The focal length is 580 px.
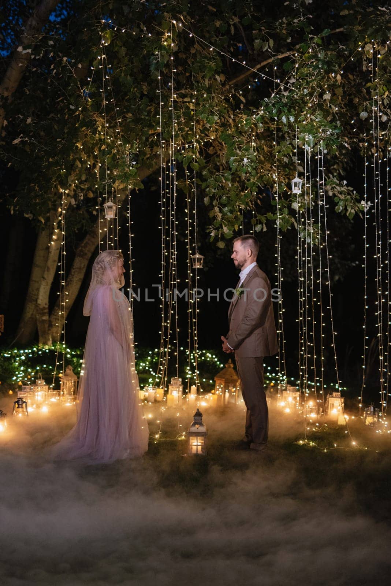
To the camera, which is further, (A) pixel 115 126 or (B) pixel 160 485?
(A) pixel 115 126

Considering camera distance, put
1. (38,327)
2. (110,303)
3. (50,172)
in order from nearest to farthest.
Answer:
(110,303) < (50,172) < (38,327)

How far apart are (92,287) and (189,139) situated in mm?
1757

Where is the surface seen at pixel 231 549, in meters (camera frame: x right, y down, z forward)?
(0.19, 1.34, 3.05)

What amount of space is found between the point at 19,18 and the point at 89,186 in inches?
117

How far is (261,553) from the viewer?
3006 mm

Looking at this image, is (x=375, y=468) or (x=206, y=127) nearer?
(x=375, y=468)

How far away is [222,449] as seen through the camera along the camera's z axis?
4.78 meters

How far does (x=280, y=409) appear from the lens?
624 centimetres

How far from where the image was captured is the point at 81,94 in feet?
17.6

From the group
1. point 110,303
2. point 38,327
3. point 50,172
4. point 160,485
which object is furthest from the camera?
point 38,327

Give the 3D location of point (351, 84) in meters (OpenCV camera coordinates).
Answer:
(1.75, -2.34, 6.54)

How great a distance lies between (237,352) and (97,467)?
1.43 m

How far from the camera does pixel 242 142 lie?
507 centimetres

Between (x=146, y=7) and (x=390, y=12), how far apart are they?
2083 millimetres

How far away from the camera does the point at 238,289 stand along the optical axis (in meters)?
4.88

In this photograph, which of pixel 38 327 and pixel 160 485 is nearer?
pixel 160 485

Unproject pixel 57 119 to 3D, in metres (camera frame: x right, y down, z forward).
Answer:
(-1.39, -1.75, 5.88)

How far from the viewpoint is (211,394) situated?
21.4 feet

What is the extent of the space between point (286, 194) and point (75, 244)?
525 cm

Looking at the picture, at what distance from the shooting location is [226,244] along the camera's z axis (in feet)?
32.0

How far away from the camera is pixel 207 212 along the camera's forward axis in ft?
32.8

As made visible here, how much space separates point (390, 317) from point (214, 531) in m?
7.87
